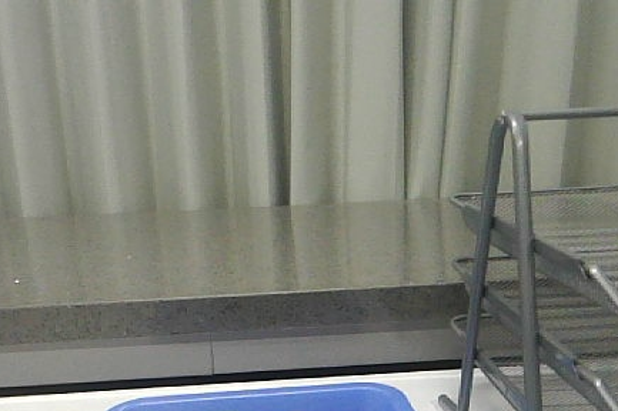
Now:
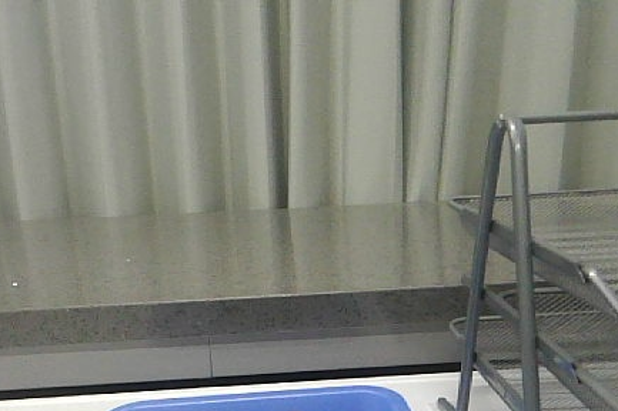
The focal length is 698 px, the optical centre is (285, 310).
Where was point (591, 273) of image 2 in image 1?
[593, 269]
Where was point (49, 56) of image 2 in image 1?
[50, 53]
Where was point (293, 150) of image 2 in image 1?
[294, 147]
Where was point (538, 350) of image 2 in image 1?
[540, 347]
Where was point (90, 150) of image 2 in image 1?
[91, 147]
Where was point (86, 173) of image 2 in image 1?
[87, 170]
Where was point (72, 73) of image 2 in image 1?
[73, 70]
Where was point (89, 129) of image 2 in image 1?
[90, 126]
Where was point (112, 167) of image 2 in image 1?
[113, 164]
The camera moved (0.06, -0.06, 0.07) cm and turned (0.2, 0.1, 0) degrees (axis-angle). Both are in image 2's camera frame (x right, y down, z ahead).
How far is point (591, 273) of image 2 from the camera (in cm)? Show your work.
Same point in image 1: (593, 269)
Lens distortion: small
With the camera's turn undone = (593, 269) rotated by (-0.2, -0.1, 0) degrees = (591, 271)
Disparity in y = 271 - 273 = -2 px, too small to triangulate
Estimated depth ≈ 37.1 cm
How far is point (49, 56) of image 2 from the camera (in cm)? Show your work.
Same point in image 1: (50, 53)
Lens distortion: small
With the camera's turn undone = (50, 53) rotated by (-0.2, -0.1, 0) degrees = (49, 56)
Disparity in x = 49 - 49 = 0 px, too small to triangulate
Estimated depth ≈ 117.1 cm
